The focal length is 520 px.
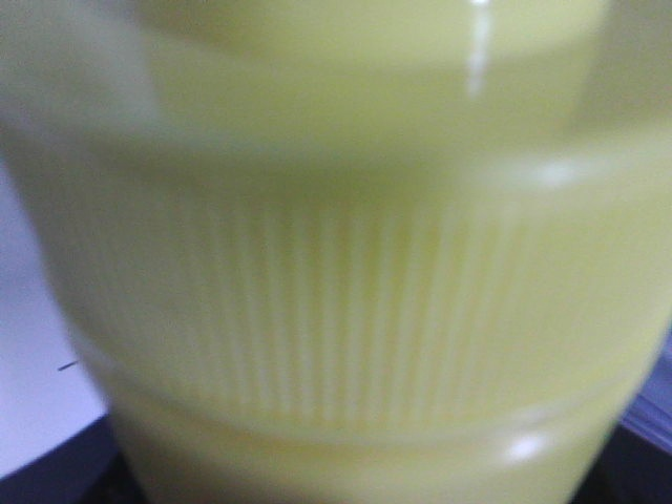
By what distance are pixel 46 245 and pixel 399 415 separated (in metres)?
0.179

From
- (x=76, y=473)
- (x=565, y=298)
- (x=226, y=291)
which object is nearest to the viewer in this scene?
(x=76, y=473)

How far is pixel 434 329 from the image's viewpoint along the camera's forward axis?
8.6cm

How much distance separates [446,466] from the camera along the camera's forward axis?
0.076m

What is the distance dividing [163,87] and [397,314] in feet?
0.598

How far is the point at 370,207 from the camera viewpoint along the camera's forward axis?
4.06 inches

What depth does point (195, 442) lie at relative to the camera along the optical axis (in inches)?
3.07

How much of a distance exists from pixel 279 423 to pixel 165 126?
8.9cm

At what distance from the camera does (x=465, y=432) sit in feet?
0.252

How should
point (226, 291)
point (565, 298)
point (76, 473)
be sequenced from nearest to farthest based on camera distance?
point (76, 473), point (226, 291), point (565, 298)

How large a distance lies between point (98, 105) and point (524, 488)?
142mm

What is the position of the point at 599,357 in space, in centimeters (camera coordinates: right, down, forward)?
(9.7, 4.3, 19.1)

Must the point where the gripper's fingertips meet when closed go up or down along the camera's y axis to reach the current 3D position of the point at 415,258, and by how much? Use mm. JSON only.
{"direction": "up", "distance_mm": 28}

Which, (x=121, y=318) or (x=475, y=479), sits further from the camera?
(x=121, y=318)

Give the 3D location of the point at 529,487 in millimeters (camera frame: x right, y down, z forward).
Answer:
(24, 30, 63)

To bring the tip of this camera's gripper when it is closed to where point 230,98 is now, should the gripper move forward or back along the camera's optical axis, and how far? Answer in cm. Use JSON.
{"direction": "forward", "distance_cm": 4.4}

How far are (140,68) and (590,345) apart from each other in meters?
0.194

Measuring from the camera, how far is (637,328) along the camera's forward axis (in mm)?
253

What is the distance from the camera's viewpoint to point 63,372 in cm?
29.2

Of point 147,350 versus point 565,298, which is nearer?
point 147,350

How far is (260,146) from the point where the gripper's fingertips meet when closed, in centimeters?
5.9

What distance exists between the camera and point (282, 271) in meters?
0.086

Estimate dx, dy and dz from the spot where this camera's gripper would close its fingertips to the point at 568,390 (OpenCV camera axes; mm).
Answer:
(54, 4, 9)

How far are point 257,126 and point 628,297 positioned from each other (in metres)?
0.277

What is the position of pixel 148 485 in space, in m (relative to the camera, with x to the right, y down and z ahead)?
(-0.023, 0.031, 0.065)

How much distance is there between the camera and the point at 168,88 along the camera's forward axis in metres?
0.225

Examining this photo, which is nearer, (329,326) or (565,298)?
(329,326)
